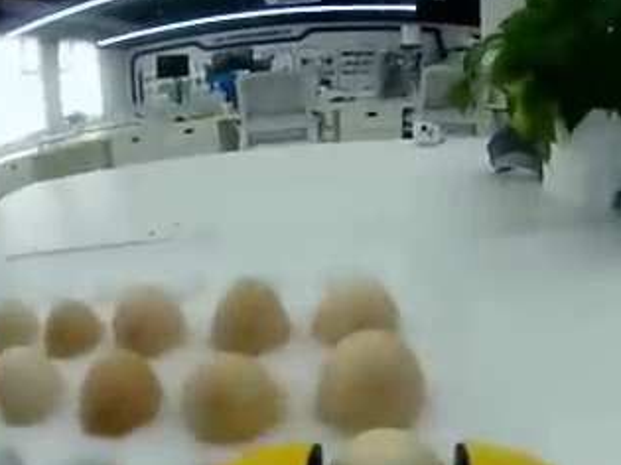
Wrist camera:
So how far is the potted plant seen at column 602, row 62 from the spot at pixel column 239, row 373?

Approx. 43 cm

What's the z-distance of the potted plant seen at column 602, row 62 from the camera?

Approx. 32 cm

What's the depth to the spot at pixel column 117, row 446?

Approx. 13 cm

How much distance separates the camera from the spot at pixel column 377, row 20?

Approx. 618 cm

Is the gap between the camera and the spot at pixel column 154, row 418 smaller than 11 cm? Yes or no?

No

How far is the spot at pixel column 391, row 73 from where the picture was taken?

Approx. 309 cm

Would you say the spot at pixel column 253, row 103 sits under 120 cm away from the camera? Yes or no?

No

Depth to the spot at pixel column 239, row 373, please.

Approx. 15 cm

